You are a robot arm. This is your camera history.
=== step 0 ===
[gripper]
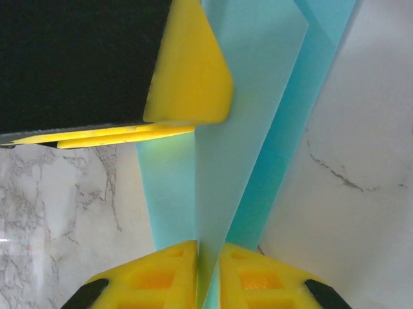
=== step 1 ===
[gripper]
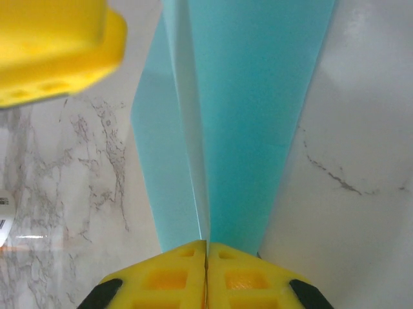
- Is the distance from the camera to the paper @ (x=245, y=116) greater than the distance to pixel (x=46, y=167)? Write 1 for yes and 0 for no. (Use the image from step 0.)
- 0
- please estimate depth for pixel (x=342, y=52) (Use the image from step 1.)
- About 0.082 metres
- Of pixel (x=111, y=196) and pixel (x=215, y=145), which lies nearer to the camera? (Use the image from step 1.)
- Pixel (x=215, y=145)
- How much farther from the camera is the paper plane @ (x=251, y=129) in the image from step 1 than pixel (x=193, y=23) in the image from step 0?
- 0.034 metres
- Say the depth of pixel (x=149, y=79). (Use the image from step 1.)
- About 0.144 metres
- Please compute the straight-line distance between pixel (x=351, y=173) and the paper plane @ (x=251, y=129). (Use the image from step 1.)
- About 0.036 metres
